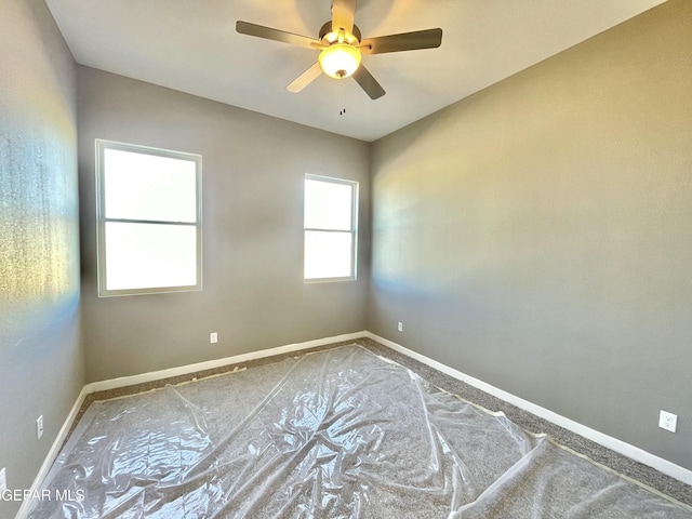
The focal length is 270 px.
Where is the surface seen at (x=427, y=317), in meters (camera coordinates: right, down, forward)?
(1.00, 0.71, 3.29)

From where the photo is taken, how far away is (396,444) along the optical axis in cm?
190

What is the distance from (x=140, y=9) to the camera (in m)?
1.79

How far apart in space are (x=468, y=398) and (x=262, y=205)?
3026 mm

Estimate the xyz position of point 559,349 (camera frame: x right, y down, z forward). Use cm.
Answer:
(175, 74, 220)

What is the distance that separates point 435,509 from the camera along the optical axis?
1425 millimetres

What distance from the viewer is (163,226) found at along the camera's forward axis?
280 cm

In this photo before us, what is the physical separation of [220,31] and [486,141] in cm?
246

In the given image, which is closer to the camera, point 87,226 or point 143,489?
point 143,489

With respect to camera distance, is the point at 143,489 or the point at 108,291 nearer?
the point at 143,489

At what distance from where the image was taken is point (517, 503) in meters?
1.47

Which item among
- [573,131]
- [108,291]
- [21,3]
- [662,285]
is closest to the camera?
[21,3]

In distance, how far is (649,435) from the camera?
1.79m

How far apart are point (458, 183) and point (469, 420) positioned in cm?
226

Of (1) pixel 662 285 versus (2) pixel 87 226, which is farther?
(2) pixel 87 226

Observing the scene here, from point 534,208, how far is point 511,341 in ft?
4.00

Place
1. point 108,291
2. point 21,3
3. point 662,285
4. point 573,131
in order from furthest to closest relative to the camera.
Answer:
1. point 108,291
2. point 573,131
3. point 662,285
4. point 21,3

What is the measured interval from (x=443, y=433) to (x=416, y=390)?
1.99 ft

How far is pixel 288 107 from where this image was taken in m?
3.05

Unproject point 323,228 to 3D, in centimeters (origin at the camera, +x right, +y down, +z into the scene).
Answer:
(-32, -44, 386)

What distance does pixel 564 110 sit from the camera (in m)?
2.12

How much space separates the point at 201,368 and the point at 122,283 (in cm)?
118

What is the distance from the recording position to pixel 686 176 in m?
1.63
